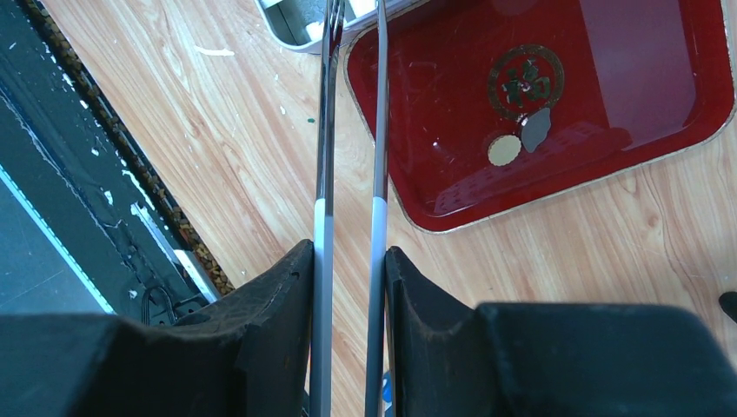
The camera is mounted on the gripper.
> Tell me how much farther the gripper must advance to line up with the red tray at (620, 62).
about 16.8 centimeters
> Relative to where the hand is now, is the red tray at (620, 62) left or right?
right
